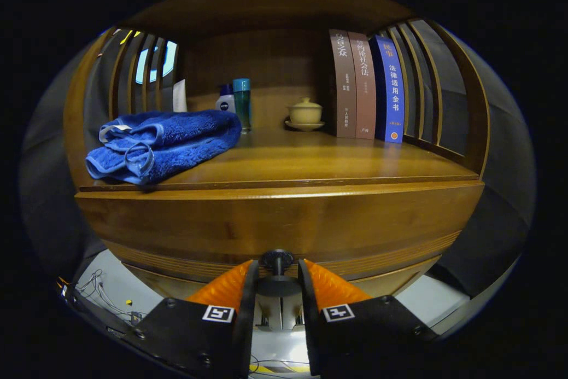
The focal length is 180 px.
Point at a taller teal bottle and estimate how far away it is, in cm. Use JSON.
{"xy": [242, 103], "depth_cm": 33.2}
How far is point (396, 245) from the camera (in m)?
0.132
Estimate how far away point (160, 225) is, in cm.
11.9
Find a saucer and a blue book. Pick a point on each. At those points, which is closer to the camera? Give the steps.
Saucer: pixel (305, 127), depth ≈ 34.0 cm
Blue book: pixel (391, 89), depth ≈ 21.8 cm
Compare the depths: 21.8 < 34.0
Closer: blue book
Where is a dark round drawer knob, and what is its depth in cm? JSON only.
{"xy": [276, 258], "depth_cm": 12.5}
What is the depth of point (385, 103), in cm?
24.0
